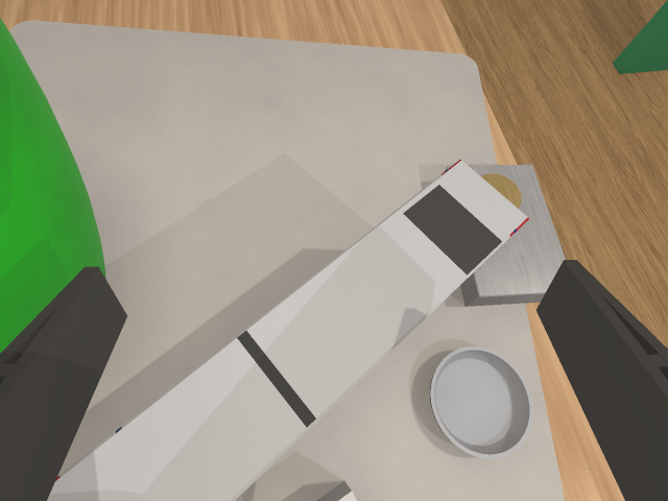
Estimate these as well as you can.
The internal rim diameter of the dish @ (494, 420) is 1.9 inches.
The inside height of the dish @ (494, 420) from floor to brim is 0.3 inches.
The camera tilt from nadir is 24 deg.
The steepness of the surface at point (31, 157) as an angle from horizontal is 82 deg.
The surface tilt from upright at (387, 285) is 90 deg.
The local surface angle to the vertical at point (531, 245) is 90 deg.
